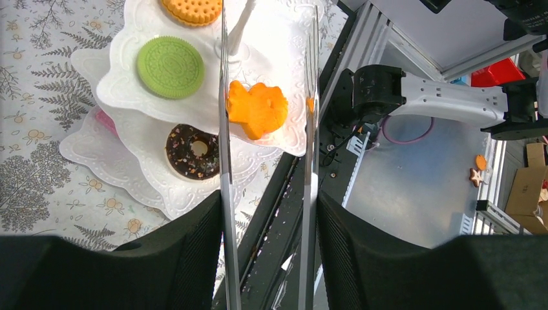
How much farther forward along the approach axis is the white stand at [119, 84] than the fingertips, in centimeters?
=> Around 6.7 centimeters
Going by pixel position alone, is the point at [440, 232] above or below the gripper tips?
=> Below
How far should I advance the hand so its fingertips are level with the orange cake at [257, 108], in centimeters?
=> Around 7.2 centimeters
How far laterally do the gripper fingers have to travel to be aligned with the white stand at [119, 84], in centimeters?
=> 9.7 centimeters left
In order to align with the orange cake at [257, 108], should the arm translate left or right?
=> Left
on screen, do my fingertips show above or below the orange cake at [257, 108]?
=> Below
